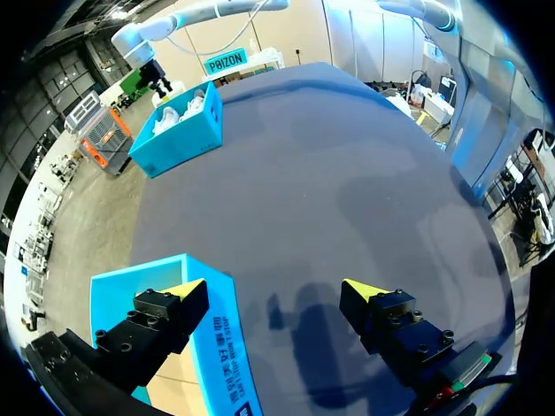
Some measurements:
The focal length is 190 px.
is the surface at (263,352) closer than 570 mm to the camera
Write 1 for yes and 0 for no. 1
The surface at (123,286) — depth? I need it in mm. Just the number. 254
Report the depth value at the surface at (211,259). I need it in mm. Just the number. 357
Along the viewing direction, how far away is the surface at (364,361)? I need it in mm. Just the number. 202
